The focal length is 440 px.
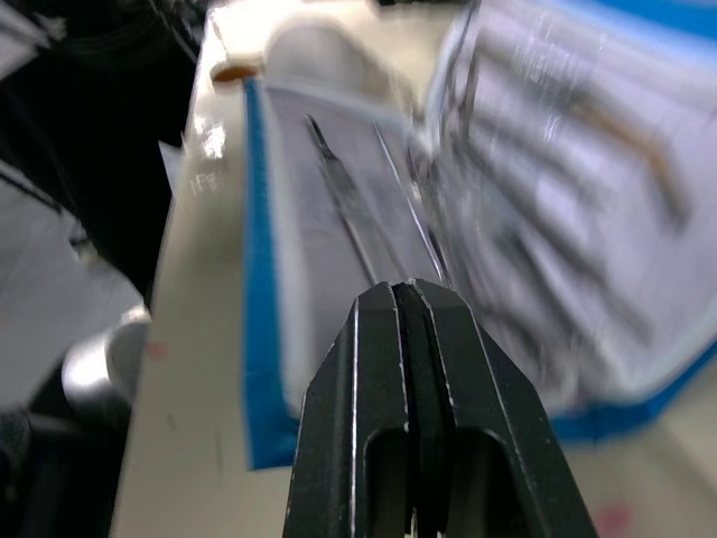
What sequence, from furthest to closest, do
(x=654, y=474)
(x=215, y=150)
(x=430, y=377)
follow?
(x=215, y=150)
(x=654, y=474)
(x=430, y=377)

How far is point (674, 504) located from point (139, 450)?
15.3 centimetres

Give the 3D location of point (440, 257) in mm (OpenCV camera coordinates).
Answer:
(27, -3, 140)

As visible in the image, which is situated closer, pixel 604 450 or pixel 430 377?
pixel 430 377

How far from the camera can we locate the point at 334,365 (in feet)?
0.211

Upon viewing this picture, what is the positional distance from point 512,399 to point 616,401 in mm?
70

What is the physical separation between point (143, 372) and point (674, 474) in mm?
172

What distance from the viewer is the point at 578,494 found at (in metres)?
0.053

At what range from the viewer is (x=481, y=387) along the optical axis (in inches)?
2.39

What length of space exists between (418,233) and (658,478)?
91 millimetres

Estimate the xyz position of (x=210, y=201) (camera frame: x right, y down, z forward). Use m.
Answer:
(-0.085, -0.037, 0.253)

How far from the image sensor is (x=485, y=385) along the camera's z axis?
0.061 m

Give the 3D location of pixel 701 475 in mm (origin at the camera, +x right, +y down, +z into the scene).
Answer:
(81, 49, 102)

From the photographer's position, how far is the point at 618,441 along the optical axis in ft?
0.358

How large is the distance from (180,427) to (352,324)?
101 millimetres

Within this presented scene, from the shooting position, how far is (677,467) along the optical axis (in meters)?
0.104

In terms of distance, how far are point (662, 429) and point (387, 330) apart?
0.285 ft

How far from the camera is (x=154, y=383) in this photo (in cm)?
16.3

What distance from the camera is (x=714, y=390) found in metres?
0.107

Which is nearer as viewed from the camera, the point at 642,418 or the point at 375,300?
the point at 375,300

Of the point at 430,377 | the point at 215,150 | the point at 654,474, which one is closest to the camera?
the point at 430,377

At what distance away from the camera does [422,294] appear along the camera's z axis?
79 millimetres
